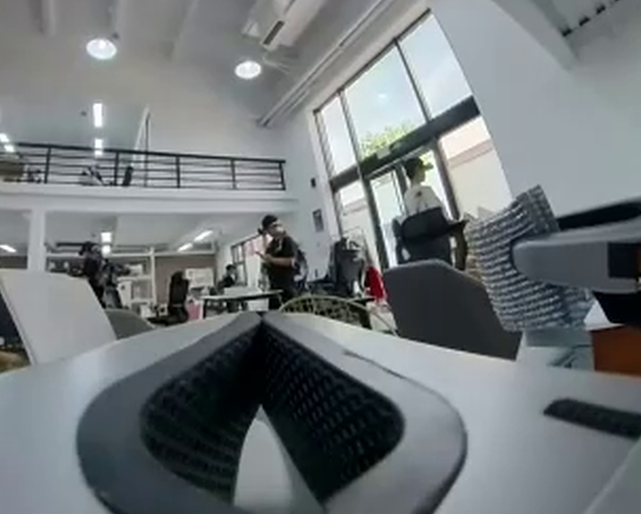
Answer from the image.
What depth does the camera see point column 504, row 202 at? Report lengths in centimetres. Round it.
407 centimetres
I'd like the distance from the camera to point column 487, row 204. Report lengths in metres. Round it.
4.27 metres
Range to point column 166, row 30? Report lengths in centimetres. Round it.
463 centimetres
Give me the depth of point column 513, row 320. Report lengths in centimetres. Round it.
21 centimetres
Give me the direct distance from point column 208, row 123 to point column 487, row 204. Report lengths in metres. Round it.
5.46 metres
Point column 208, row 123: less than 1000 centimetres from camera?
yes
